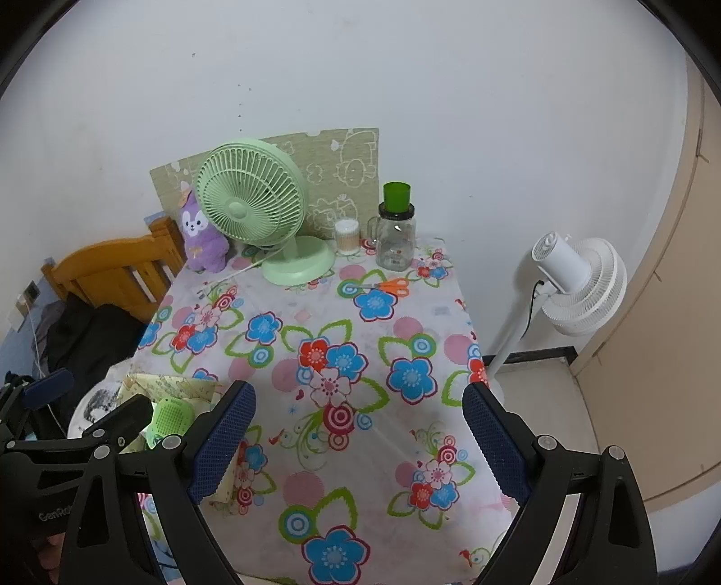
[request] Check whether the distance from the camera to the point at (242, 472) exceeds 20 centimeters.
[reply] Yep
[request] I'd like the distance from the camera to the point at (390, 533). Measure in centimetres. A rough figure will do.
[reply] 26
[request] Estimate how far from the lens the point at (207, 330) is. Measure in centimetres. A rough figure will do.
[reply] 51
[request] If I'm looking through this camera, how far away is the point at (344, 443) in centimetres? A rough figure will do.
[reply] 35
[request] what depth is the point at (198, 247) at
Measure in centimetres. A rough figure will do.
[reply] 58
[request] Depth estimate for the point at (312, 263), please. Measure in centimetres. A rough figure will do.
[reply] 60
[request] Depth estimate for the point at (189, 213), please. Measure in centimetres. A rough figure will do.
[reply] 56
